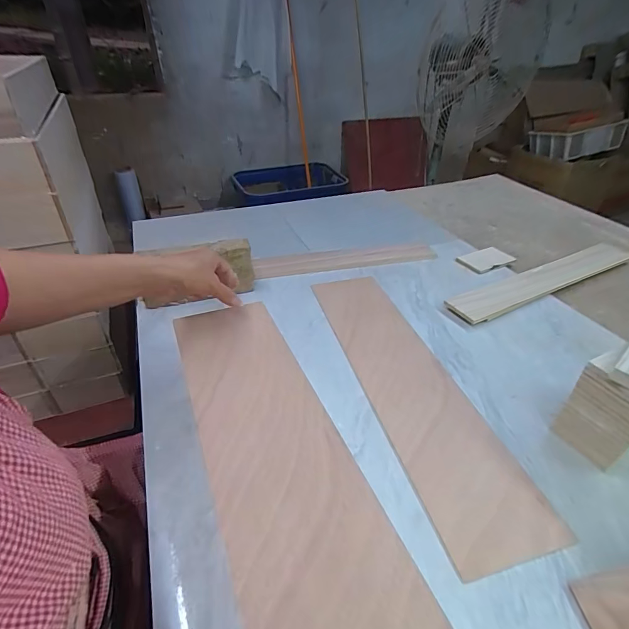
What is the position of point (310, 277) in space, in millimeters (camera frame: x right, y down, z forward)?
(-9, -83, 829)

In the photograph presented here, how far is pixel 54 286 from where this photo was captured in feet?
1.32

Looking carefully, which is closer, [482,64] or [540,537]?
[540,537]

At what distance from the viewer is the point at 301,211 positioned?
1149mm

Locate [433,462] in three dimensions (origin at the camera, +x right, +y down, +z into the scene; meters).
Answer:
(0.148, 0.185, 0.467)

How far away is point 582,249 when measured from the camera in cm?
96.1

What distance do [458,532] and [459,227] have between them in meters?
0.86

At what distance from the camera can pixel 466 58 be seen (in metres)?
1.31

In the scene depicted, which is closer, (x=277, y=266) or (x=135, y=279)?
(x=135, y=279)

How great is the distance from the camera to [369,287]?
0.78m

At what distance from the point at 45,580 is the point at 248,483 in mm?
176

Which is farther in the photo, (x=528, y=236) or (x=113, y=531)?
(x=528, y=236)

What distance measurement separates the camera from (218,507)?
343 mm

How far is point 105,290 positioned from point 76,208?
0.79 metres

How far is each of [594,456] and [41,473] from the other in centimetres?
57.4

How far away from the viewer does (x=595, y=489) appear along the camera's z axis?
44.5cm

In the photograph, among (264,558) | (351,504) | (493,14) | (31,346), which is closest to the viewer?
(264,558)

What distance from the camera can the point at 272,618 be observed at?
0.28 meters

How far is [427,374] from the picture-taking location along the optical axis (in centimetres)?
58.8

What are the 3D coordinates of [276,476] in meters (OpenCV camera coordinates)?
(-0.037, 0.158, 0.367)

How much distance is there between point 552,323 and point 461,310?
0.565 feet

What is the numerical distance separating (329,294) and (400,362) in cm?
22.4

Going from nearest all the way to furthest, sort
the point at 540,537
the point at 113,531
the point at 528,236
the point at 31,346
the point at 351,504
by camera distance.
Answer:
the point at 351,504 → the point at 540,537 → the point at 113,531 → the point at 31,346 → the point at 528,236
